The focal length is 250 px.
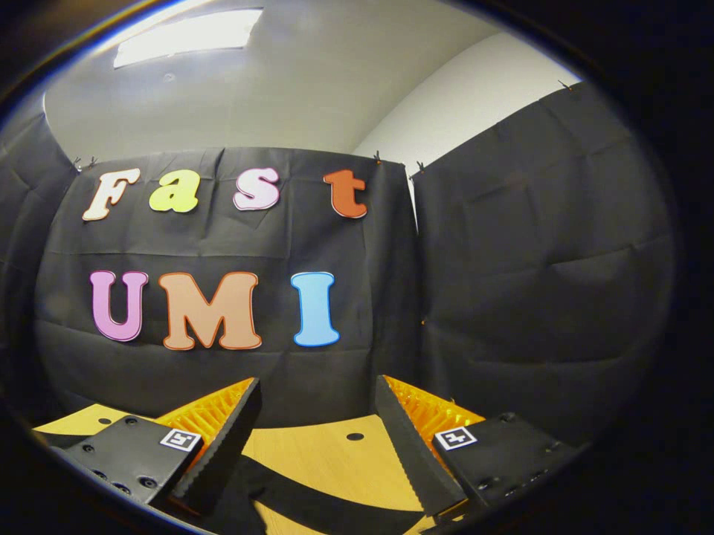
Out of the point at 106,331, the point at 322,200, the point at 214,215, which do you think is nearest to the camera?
the point at 106,331

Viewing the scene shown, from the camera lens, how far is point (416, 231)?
140.5 cm

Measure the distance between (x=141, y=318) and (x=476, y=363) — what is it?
1.335 metres

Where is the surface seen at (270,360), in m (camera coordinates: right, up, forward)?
(-0.295, -0.365, 0.762)

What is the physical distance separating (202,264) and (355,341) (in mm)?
684

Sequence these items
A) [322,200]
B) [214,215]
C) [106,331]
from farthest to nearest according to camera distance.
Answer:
[322,200]
[214,215]
[106,331]

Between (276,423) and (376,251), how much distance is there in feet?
3.095

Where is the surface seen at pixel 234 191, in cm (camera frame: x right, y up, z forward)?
(-52.8, 40.6, 96.0)

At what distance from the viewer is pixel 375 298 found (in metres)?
1.060

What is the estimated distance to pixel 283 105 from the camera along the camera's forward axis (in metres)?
1.975

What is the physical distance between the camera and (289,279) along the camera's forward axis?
0.914 meters

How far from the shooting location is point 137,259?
2.150 feet

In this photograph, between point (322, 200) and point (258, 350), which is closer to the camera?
point (258, 350)

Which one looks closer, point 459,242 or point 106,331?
point 106,331

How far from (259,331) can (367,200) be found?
0.933 metres

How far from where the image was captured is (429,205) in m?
1.406

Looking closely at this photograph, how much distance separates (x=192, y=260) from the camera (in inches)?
29.80

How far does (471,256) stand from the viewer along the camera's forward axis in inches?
42.29

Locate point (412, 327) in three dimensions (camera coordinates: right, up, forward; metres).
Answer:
(0.276, -0.317, 1.136)

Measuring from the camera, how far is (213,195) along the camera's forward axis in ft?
2.982

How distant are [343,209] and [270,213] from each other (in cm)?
36.7

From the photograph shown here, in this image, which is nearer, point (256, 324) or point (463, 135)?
point (256, 324)

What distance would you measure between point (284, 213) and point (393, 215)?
0.589m
